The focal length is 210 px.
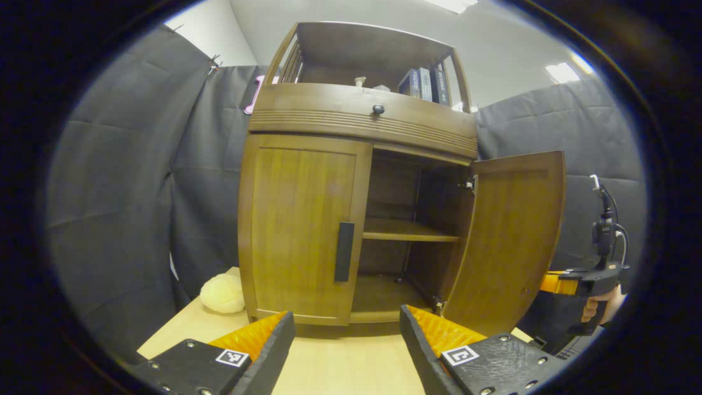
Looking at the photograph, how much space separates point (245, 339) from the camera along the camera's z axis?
75mm

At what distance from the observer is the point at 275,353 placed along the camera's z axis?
2.96 inches

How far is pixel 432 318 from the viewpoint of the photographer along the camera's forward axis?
0.334 ft

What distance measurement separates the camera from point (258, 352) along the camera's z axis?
67 millimetres

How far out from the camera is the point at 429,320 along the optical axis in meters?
0.100

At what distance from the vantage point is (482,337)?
66 millimetres

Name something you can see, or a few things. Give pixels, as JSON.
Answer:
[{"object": "inner shelf", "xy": [405, 230]}, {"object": "shoe cabinet", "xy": [352, 114]}, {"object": "light wooden table", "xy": [333, 373]}, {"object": "small dark knob", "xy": [376, 109]}]

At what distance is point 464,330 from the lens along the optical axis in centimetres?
7.9
